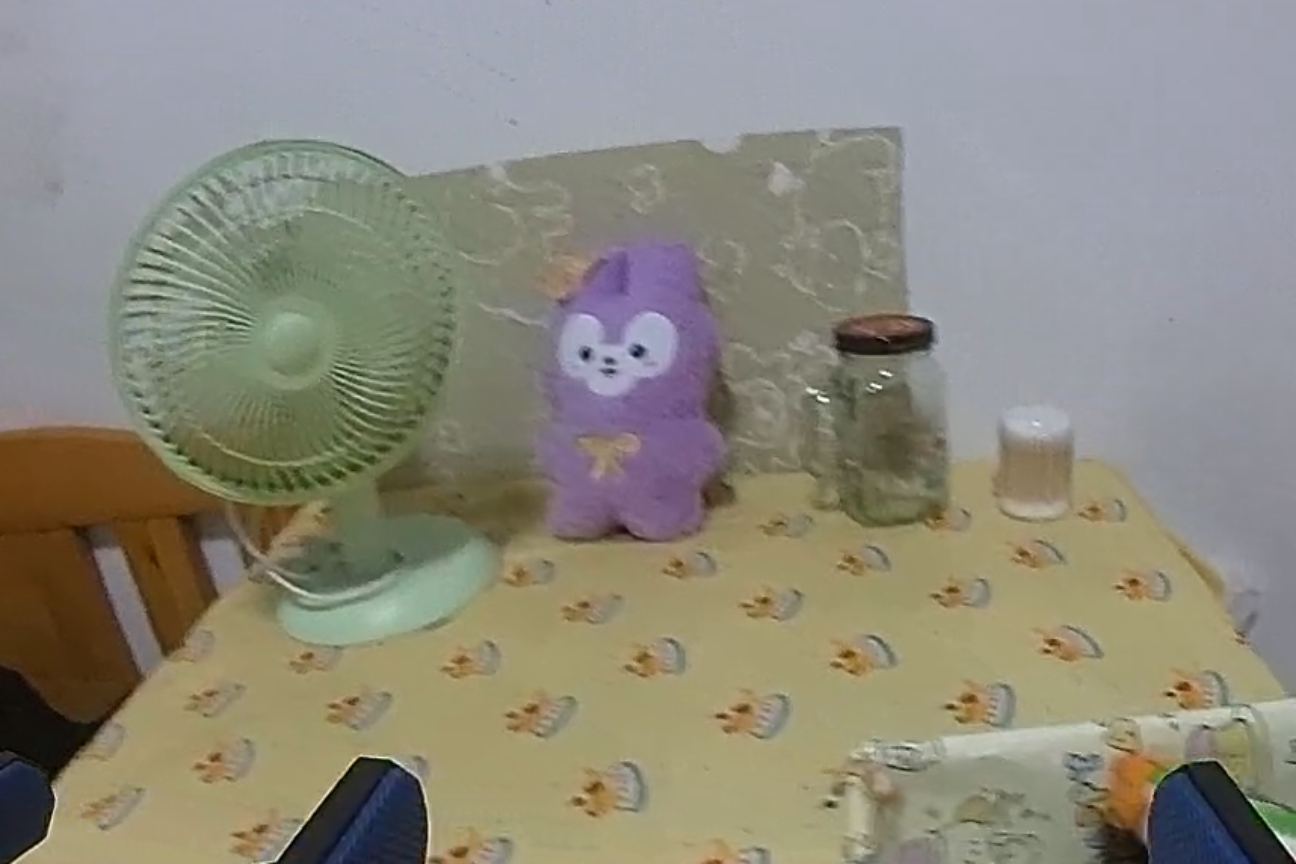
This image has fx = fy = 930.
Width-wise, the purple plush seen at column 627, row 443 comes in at 12.4 cm.
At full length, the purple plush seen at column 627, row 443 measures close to 22.5 cm.
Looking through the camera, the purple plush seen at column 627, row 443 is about 66.9 cm away.
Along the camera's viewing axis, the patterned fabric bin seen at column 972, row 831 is 29.8 cm out.
